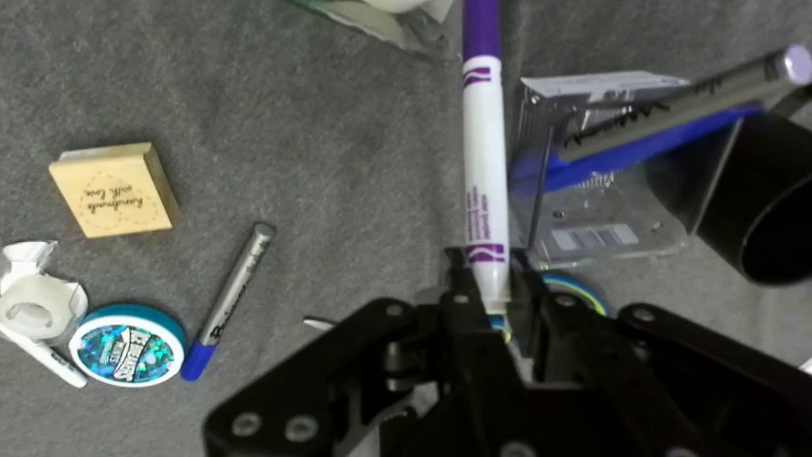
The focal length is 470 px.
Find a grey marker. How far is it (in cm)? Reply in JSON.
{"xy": [673, 112], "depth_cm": 20.1}
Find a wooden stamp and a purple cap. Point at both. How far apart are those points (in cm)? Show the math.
Wooden stamp: pixel (118, 190), depth ≈ 27.2 cm
Purple cap: pixel (481, 30), depth ≈ 17.4 cm
Gap in the image plane ≈ 20.3 cm
Depth gap = 27.2 - 17.4 = 9.8 cm
Total distance = √(gap in the image plane² + depth gap²) = √(20.3² + 9.8²) = 22.5 cm
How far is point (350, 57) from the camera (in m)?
0.270
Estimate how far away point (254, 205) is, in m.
0.317
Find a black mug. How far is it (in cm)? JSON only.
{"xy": [724, 222], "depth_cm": 25.4}
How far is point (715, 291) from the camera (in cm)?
40.9
